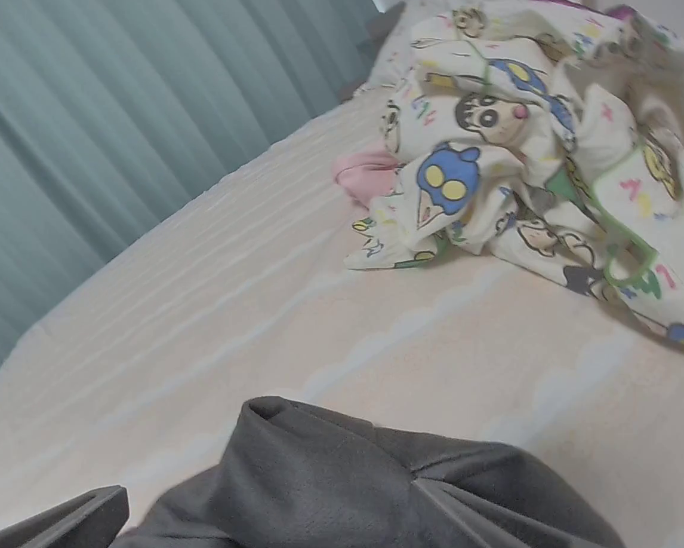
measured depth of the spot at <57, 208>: 98.2 centimeters
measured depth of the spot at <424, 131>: 18.0 centimeters
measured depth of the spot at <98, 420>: 19.9 centimeters
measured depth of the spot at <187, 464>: 13.7 centimeters
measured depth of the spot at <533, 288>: 16.0 centimeters
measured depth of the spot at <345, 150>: 52.2 centimeters
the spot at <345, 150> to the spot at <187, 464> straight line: 50.4 centimeters
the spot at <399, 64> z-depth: 82.8 centimeters
